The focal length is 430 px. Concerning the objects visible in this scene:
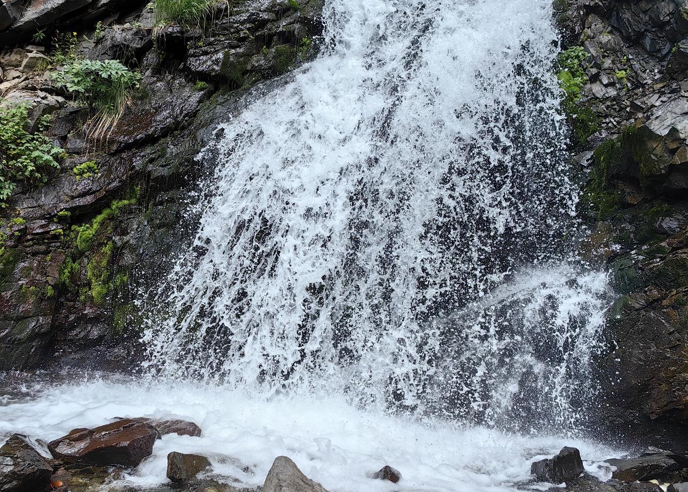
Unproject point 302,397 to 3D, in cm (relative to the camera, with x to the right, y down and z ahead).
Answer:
(-55, 200, 563)

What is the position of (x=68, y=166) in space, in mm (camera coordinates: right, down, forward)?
(-4500, -1303, 6953)

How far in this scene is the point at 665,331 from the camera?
207 inches

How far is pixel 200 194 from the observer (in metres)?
6.64

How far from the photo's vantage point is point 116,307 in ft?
20.7

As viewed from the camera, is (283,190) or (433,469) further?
(283,190)

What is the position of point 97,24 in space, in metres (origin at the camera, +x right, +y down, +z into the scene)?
(-4.97, -4.45, 8.59)

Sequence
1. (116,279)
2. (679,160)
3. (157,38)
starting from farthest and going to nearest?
(157,38) > (116,279) > (679,160)

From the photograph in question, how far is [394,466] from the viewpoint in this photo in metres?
4.25

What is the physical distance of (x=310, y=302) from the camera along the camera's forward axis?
19.9ft

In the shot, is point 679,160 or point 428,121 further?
point 428,121

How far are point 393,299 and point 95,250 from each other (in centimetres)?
459

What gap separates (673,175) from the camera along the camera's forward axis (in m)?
5.51

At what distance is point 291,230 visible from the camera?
6312 millimetres

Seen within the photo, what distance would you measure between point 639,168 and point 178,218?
6687 millimetres

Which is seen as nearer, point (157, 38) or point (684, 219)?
point (684, 219)

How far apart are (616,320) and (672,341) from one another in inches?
24.3

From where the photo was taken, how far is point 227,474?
3.68 meters

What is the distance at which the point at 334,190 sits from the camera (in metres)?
6.58

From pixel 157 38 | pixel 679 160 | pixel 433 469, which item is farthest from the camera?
pixel 157 38

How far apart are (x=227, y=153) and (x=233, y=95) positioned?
125 cm

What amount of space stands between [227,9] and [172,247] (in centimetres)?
488

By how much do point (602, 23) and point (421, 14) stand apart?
3151 mm
